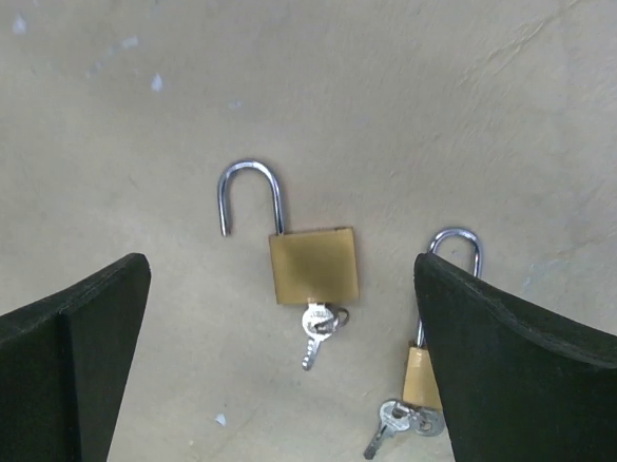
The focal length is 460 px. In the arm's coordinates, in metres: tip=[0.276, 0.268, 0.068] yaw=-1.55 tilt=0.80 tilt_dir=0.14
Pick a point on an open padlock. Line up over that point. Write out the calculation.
Open padlock: at (314, 264)
Spot straight below the gripper: (297, 238)
Gap right in the picture ≈ 0.008 m
Gap up in the picture ≈ -0.011 m
Picture right, in the arm's axes = (cos(yaw), sin(yaw)) = (cos(-1.55), sin(-1.55)) = (0.021, -1.000)
Picture up, in the arm's axes = (-sin(yaw), cos(yaw)) = (1.000, 0.021)
Move = gap right × picture right + gap up × picture up = 0.008 × (0.021, -1.000) + (-0.011) × (1.000, 0.021) = (-0.011, -0.008) m
Goal = tip + move = (0.276, 0.268) + (-0.011, -0.008) = (0.265, 0.260) m
Distance to move = √((-0.011)² + (-0.008)²) = 0.014 m
Lined up already (within 0.02 m)? 0.014 < 0.02, so yes
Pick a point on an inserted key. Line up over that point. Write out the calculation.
Inserted key: at (316, 329)
Spot straight below the gripper: (297, 238)
Gap right in the picture ≈ 0.008 m
Gap up in the picture ≈ -0.044 m
Picture right, in the arm's axes = (cos(yaw), sin(yaw)) = (cos(-1.55), sin(-1.55)) = (0.021, -1.000)
Picture up, in the arm's axes = (-sin(yaw), cos(yaw)) = (1.000, 0.021)
Move = gap right × picture right + gap up × picture up = 0.008 × (0.021, -1.000) + (-0.044) × (1.000, 0.021) = (-0.044, -0.009) m
Goal = tip + move = (0.276, 0.268) + (-0.044, -0.009) = (0.232, 0.259) m
Distance to move = √((-0.044)² + (-0.009)²) = 0.045 m
Lined up already (within 0.02 m)? 0.045 ≥ 0.02, so no
